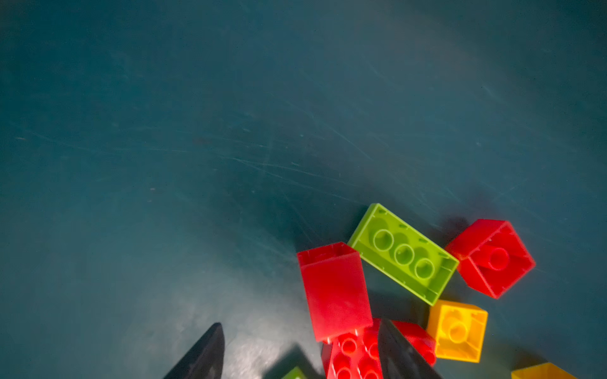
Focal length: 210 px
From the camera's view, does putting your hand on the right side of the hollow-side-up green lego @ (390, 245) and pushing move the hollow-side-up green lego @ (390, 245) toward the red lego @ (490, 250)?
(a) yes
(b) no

(b) no

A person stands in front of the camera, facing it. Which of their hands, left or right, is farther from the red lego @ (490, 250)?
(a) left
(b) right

(b) right

